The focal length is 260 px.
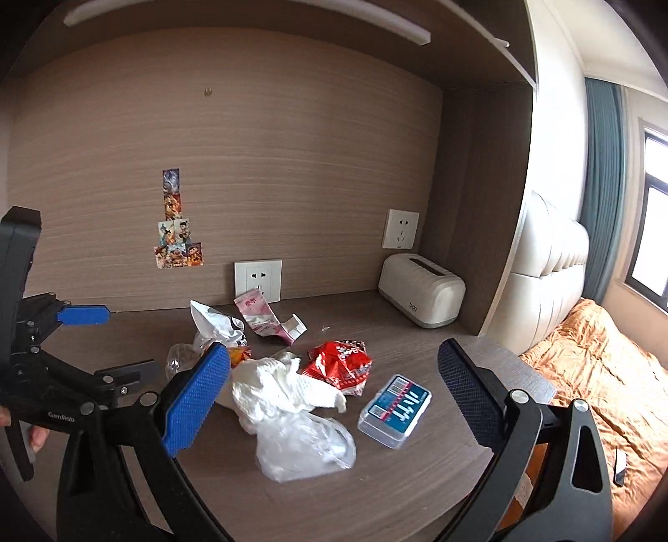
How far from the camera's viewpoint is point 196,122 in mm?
295

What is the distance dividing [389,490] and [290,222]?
0.41m

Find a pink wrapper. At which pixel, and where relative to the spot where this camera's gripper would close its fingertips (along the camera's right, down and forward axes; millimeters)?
(261, 319), offset (-121, 40, 285)

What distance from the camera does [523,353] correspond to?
68.8 centimetres

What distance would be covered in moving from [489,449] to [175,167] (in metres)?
0.57

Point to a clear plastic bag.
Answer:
(301,446)

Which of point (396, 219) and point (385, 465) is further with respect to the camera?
point (396, 219)

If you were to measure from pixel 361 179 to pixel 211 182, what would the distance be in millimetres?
265

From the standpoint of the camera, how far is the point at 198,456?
178 millimetres

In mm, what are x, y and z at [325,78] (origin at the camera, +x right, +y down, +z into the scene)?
(-13, -331, 342)

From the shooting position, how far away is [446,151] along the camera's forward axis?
0.47 m

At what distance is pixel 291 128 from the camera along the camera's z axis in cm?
36.2

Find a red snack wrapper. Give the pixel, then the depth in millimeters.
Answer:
(340, 365), 270 millimeters

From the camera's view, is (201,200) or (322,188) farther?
(322,188)

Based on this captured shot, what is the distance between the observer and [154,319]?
1.176ft

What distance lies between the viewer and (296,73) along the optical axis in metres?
0.32

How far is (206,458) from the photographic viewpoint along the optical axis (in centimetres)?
17.9

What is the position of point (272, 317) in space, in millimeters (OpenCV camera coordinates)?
(-101, 74, 418)

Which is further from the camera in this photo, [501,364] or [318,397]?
[501,364]

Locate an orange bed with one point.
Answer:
(606, 375)

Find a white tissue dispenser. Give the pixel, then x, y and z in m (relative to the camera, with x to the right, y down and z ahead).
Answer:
(422, 290), at (0.160, 0.029, 0.443)

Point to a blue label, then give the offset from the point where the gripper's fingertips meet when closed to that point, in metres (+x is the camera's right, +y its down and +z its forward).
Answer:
(395, 411), offset (0.064, 0.109, 0.110)

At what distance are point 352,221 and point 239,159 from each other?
23.8 cm
